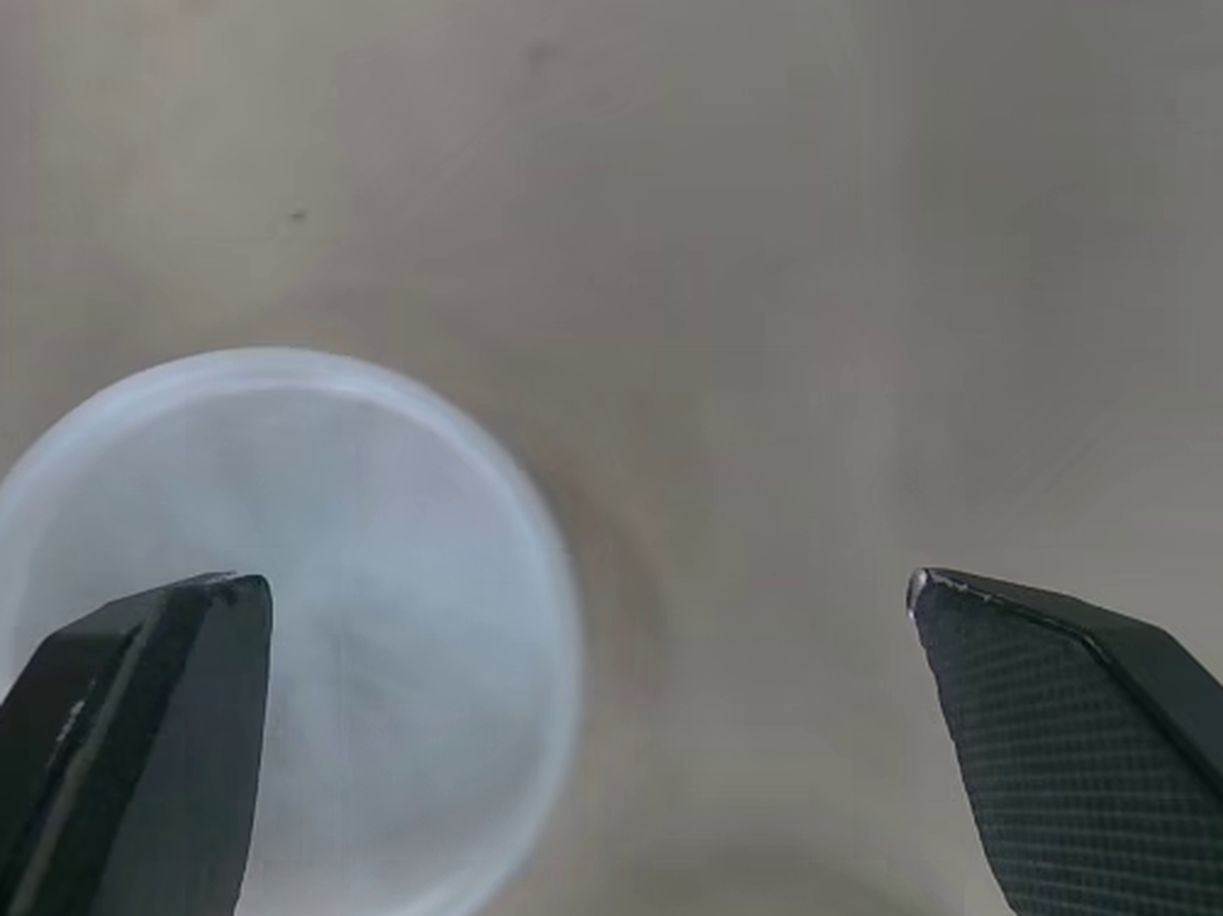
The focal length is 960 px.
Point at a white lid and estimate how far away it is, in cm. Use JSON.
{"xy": [320, 473], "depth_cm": 10.4}
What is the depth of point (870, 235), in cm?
10.7
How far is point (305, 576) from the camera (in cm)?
10.4
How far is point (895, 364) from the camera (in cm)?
10.6
